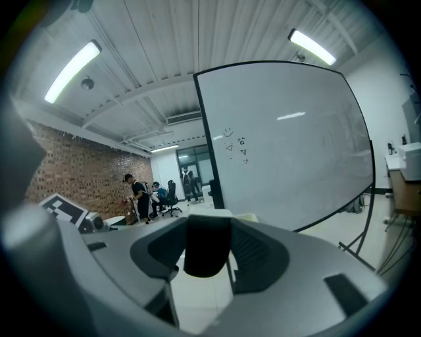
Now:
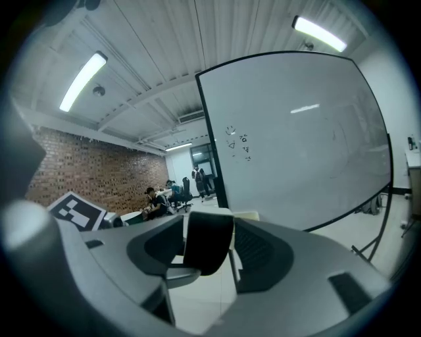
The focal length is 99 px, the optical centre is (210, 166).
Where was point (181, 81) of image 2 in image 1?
[172, 82]
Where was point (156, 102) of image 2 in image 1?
[145, 100]
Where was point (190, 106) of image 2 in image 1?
[179, 108]
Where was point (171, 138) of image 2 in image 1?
[157, 139]
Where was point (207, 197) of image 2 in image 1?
[194, 201]
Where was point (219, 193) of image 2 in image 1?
[215, 195]
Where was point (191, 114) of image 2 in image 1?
[180, 116]
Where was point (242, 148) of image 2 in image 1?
[240, 151]
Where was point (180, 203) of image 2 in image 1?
[165, 207]
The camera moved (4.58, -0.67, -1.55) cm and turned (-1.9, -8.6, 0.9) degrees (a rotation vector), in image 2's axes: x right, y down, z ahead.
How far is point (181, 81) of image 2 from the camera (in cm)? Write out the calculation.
Same point in image 1: (172, 82)
Lens distortion: too large to triangulate
Depth ~ 139.5 cm
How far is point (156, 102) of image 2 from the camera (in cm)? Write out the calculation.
Same point in image 1: (145, 100)
Lens distortion: too large to triangulate
Depth ~ 175.8 cm
